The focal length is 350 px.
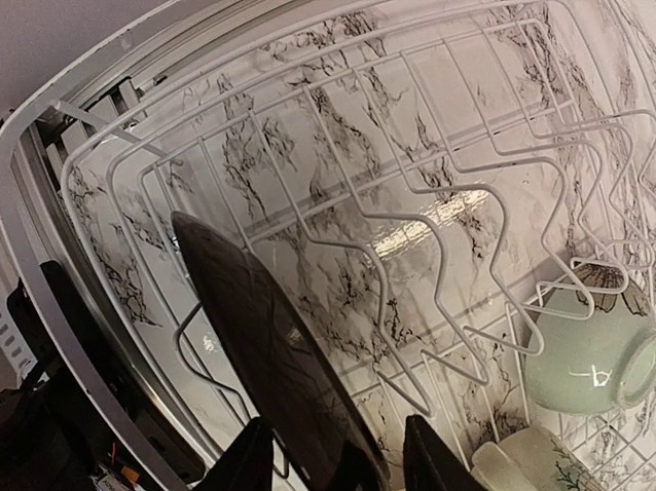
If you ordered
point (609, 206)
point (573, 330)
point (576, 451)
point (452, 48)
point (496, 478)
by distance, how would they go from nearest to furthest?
point (496, 478) < point (573, 330) < point (452, 48) < point (609, 206) < point (576, 451)

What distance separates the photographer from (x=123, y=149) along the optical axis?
0.622 feet

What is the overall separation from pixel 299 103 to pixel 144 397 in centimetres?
22.5

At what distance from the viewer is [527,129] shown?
0.204m

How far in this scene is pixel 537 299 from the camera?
0.202 m

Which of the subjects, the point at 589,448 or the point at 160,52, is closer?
the point at 160,52

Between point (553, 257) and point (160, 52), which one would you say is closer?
point (160, 52)

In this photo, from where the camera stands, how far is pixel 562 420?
9.61 inches

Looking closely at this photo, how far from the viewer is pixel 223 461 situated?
6.6 centimetres

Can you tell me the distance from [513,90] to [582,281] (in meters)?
0.137

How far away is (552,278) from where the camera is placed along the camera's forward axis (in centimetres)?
21.9

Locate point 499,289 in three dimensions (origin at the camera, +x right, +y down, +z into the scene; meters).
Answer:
(0.118, 0.030, 0.218)

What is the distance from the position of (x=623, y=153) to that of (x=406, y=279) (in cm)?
22.4

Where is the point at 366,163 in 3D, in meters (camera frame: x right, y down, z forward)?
(0.023, -0.048, 0.201)

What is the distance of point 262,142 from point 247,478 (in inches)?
6.83

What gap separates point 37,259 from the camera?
0.193 metres

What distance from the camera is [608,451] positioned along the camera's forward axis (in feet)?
0.863

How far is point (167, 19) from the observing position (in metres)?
0.186

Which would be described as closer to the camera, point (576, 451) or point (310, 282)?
point (310, 282)

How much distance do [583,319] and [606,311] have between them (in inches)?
0.63

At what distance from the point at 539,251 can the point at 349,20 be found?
203 millimetres

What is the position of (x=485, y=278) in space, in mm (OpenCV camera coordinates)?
(106, 22, 217)

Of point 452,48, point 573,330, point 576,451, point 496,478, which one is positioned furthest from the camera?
point 576,451
